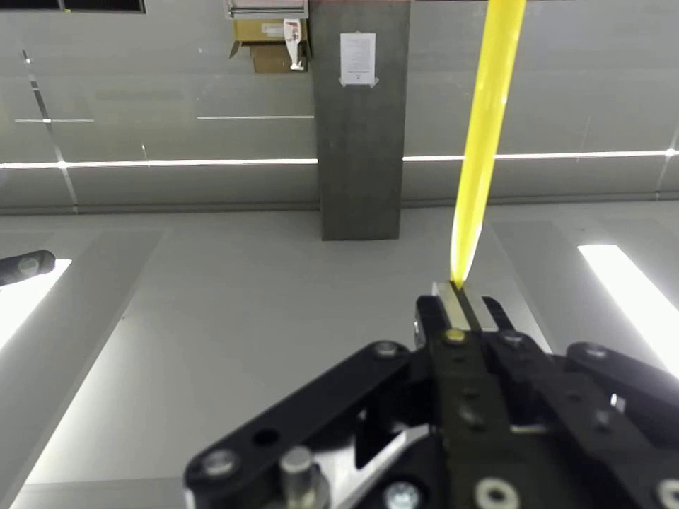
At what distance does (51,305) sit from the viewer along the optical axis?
8.227ft

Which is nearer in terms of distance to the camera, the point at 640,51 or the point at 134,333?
the point at 134,333

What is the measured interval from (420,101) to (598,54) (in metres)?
1.246

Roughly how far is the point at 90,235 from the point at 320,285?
1.728m

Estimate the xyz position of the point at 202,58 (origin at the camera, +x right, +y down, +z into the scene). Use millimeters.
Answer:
(-910, -1312, 3275)

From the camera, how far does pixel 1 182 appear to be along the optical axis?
12.514 ft

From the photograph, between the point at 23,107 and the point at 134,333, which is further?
the point at 23,107

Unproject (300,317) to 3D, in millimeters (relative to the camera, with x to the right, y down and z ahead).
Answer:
(-197, 327, 2512)

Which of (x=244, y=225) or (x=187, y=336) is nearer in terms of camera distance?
(x=187, y=336)

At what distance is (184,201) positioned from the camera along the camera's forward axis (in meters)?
3.888

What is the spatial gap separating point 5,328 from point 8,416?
2.103ft

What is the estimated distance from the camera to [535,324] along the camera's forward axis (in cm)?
213.6

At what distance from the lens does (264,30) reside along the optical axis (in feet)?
9.171

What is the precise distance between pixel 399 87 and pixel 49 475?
256.3 centimetres

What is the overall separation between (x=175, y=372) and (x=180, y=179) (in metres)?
2.058

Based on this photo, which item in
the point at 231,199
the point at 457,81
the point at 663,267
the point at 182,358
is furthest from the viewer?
the point at 231,199

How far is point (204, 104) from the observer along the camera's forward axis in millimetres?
3450

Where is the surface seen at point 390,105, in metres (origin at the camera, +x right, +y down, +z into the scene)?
(0.323, -0.932, 3.017)

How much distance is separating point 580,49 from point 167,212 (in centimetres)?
322.0

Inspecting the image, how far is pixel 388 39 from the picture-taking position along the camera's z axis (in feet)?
9.196

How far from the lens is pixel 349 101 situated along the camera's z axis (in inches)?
118.24

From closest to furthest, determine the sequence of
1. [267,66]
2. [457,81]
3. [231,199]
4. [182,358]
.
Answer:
[182,358] < [267,66] < [457,81] < [231,199]

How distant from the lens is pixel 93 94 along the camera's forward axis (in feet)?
11.249
